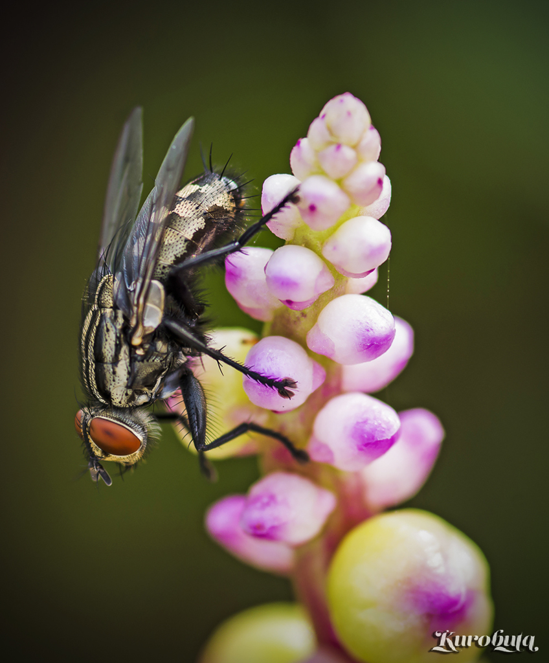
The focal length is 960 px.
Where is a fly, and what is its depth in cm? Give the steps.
Pixel: (157, 304)
Edges: (109, 485), (189, 118)
Span in pixels = sqrt((189 - 109)^2 + (485 - 118)^2) = 376 px
Physical span ≈ 1.1 cm
Depth = focal length * physical span / span in pixels = 960 * 1.1 / 376 = 2.8 cm
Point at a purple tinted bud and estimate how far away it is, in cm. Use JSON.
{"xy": [405, 461], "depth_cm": 2.6}
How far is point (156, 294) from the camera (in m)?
0.03
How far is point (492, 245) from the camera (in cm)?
3.6
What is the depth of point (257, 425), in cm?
2.6
